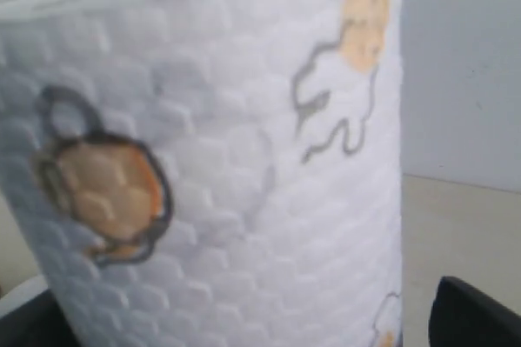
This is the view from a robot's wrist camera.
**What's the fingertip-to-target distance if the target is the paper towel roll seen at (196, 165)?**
about 7.5 cm

